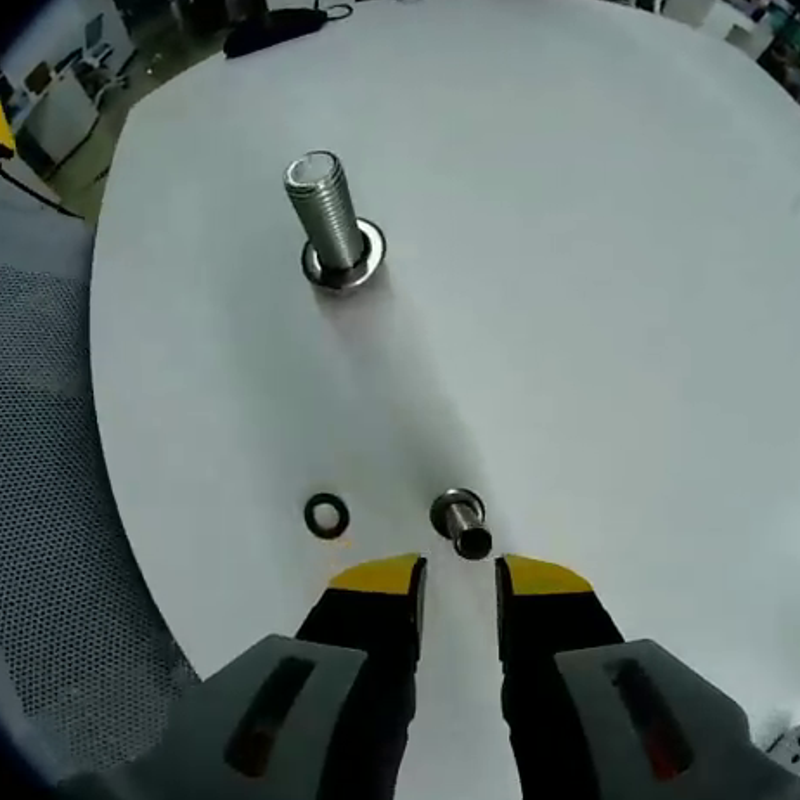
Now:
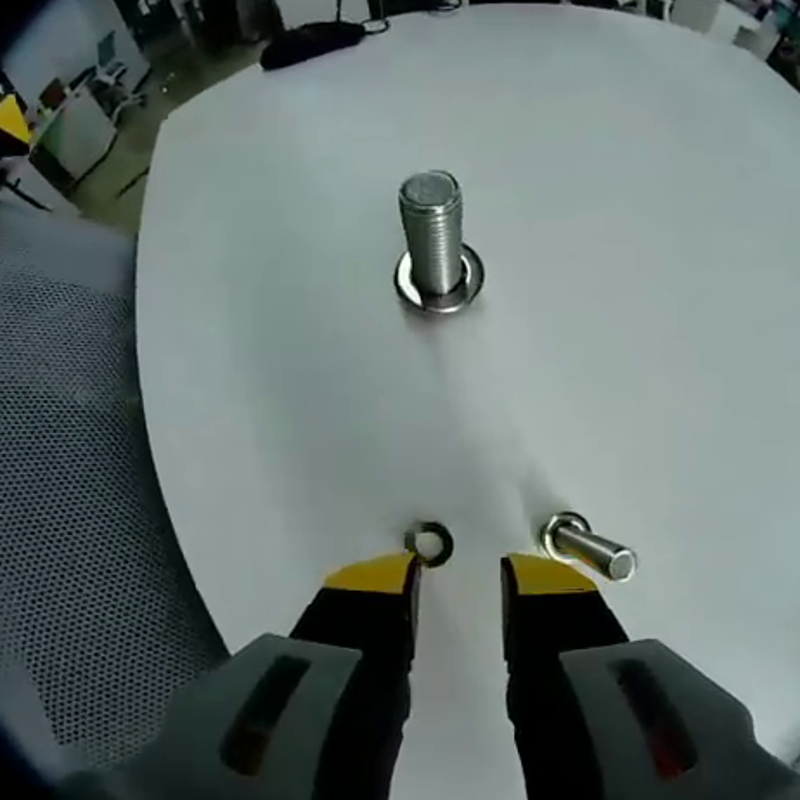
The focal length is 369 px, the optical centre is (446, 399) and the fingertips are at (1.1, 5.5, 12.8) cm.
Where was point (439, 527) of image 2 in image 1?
[334, 498]
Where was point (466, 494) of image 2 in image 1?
[370, 470]
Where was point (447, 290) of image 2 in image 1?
[348, 266]
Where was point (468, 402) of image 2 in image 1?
[369, 377]
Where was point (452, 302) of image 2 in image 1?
[353, 278]
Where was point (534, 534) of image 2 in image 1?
[430, 510]
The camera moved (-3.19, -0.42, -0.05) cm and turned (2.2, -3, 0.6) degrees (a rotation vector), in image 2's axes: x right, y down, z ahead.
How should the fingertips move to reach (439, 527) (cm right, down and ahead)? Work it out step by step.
Same point in image 1: (334, 498)
Lens distortion: too large to triangulate
Depth ≈ 13.7 cm
Right of the camera ≈ -0.3 cm
Down from the camera ≈ 5.0 cm
From the fingertips = (right, down, depth) - fingertips = (-0.3, 5.0, 13.7) - (1.1, 5.5, 12.8) = (-1.4, -0.5, 0.9) cm
Between the fingers? maybe
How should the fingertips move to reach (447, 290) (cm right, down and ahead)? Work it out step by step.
Same point in image 1: (348, 266)
Lens distortion: too large to triangulate
Depth ≈ 14.1 cm
Right of the camera = (x - centre x) × depth / focal length = (447 - 446) × 14.1 / 369 = 0.0 cm
Down from the camera = (y - centre y) × depth / focal length = (290 - 399) × 14.1 / 369 = -4.2 cm
From the fingertips = (right, down, depth) - fingertips = (0.0, -4.2, 14.1) - (1.1, 5.5, 12.8) = (-1.1, -9.7, 1.3) cm
Between the fingers? no
